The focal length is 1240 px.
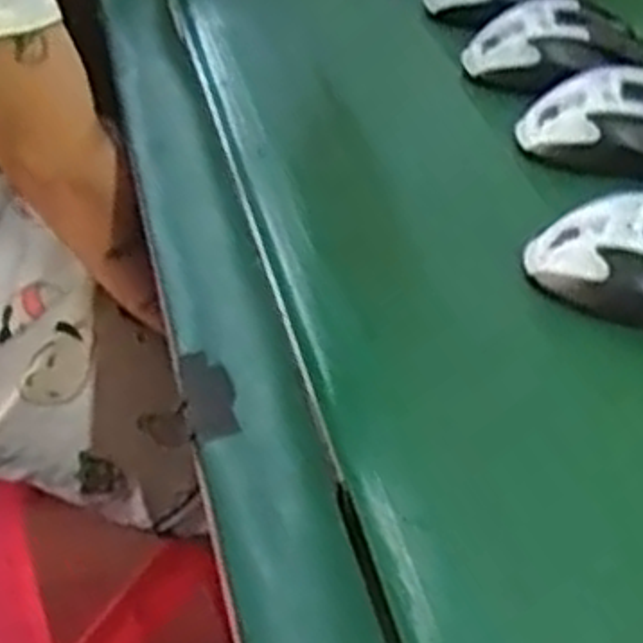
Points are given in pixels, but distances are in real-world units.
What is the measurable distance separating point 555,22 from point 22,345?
1.454 feet

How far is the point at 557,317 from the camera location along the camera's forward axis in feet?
2.20

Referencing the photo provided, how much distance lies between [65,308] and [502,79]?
1.182 feet

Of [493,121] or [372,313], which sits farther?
[493,121]

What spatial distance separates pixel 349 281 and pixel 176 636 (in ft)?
2.39

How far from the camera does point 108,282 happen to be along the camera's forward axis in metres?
0.89

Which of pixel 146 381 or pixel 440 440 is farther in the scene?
pixel 146 381

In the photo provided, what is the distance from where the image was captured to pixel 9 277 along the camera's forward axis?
0.95 metres

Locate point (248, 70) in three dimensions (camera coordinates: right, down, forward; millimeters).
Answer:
(-55, -191, 940)

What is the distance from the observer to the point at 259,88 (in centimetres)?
92.0

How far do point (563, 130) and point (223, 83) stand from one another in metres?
0.27

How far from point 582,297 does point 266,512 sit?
0.729ft

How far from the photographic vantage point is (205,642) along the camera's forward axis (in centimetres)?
136.1

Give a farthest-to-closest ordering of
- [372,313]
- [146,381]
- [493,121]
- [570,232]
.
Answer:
[146,381] → [493,121] → [372,313] → [570,232]

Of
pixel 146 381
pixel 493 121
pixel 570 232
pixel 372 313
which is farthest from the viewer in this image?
pixel 146 381

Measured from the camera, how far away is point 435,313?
724 mm

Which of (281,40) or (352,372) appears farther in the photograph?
(281,40)

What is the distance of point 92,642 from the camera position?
1286 mm

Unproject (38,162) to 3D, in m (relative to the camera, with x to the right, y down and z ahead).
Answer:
(-0.186, -0.105, 0.810)

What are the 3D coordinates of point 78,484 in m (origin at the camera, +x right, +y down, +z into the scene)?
(-0.191, 0.128, 0.972)

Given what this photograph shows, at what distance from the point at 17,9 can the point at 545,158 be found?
0.33 metres

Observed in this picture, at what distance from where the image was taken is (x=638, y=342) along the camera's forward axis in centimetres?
63.3

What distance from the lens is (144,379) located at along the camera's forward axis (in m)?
0.94
